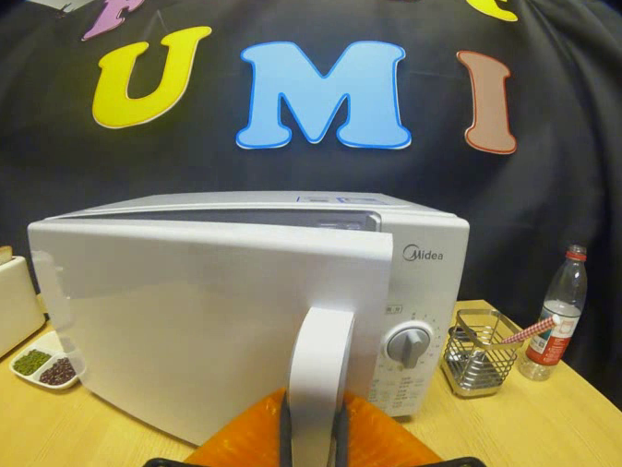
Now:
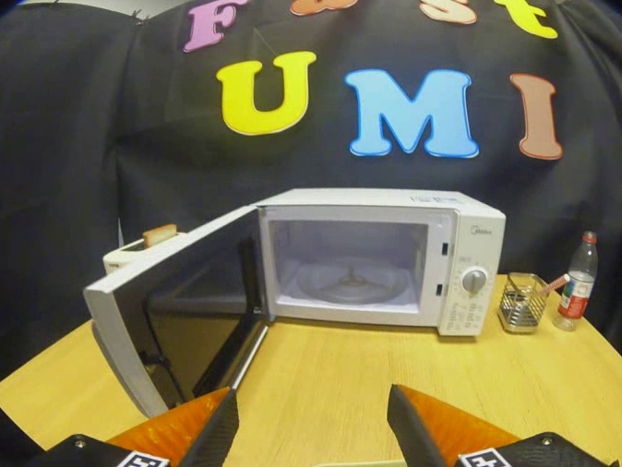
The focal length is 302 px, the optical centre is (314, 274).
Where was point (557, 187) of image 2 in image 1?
[511, 189]
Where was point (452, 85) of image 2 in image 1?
[380, 58]
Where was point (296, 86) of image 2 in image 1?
[179, 65]
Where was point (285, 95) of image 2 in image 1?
[164, 77]
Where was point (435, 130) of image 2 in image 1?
[352, 113]
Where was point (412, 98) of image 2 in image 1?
[324, 73]
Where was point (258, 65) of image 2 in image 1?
[145, 46]
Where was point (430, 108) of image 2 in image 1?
[348, 86]
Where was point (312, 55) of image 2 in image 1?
[207, 30]
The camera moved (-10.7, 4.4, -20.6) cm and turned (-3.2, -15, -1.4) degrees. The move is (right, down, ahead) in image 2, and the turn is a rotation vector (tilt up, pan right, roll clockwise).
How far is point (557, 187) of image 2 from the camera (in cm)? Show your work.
In image 1: (511, 189)
Lens distortion: too large to triangulate
Depth by eye ~ 59.8 cm
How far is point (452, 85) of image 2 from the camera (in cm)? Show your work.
In image 1: (380, 58)
Lens distortion: too large to triangulate
Depth by eye ~ 59.0 cm
